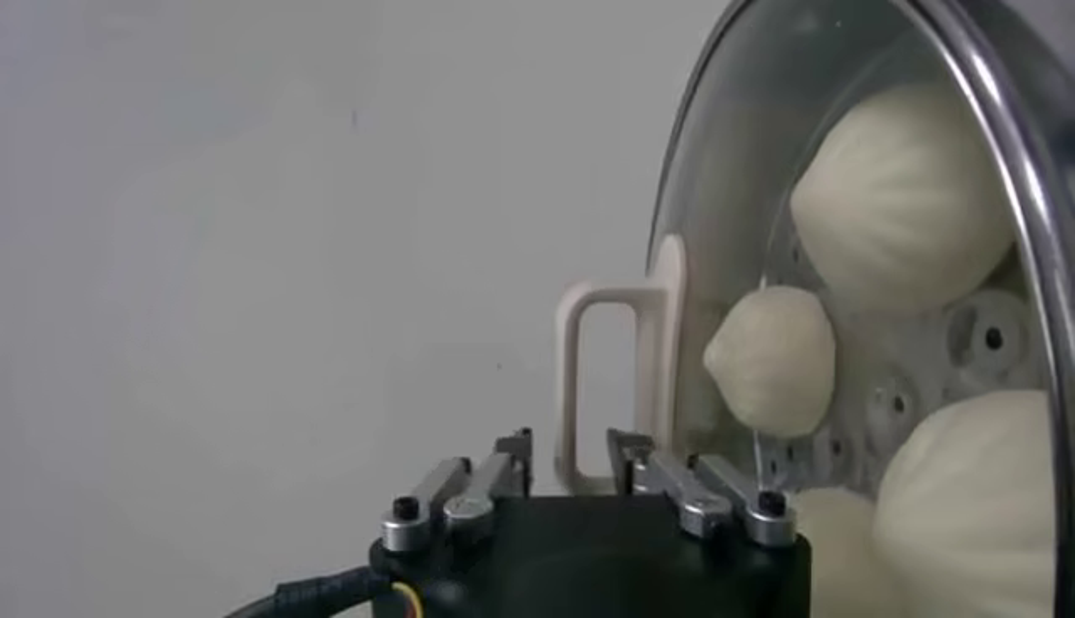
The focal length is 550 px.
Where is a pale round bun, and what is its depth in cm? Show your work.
Location: (770, 350)
Edge pixels: (743, 299), (814, 427)
Size in pixels = √((814 − 743)² + (427 − 299)²) = 146 px
True size ≈ 7.1 cm
Distance from the camera = focal length × true size / size in pixels = 550 × 7.1 / 146 = 26.7 cm
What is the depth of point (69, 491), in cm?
54.8
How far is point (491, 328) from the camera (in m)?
0.524
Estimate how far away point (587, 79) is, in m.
0.482
